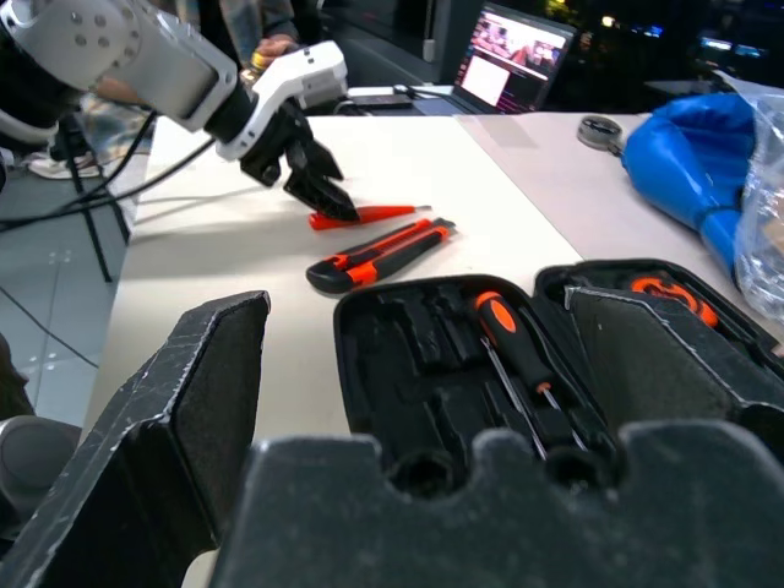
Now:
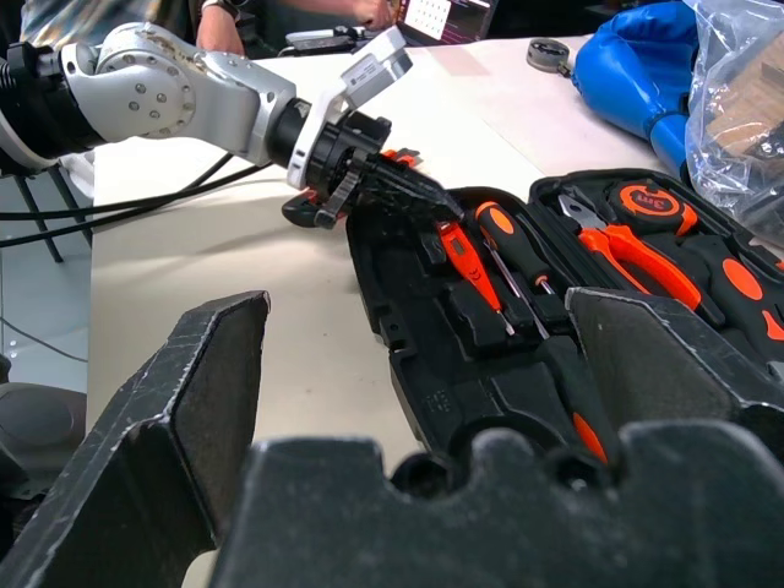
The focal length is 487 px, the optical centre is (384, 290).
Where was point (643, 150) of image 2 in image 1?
[692, 241]
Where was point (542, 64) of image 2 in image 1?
[592, 141]
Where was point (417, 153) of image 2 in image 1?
[452, 225]
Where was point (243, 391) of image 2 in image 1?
on the gripper
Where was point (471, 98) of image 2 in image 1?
[514, 172]
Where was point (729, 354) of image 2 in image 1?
on the gripper
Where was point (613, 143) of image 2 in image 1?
[659, 231]
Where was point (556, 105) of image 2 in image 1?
[603, 186]
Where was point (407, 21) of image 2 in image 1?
[465, 85]
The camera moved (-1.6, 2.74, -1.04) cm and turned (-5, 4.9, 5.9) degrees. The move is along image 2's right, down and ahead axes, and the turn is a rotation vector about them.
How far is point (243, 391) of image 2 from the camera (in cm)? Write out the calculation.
Match in image 1: it moves with the camera, so can't triangulate
Depth ≈ 8.2 cm
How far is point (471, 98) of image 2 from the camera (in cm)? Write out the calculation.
Match in image 1: (514, 172)
Lens distortion: small
Corrected for the turn = (514, 172) rotated by (5, -4.9, -5.9) degrees = (458, 118)
Parallax in y = 118 − 98 = 20 px
Pixels from centre = 118 − 290 = -172 px
Depth = (focal length × move down − pixels from centre × move ahead) / parallax = (487 × 2.74 − (-172) × (-1.04)) / 20 = (1334.38 − 178.88) / 20 = 1155.5 / 20 = 57.8 cm
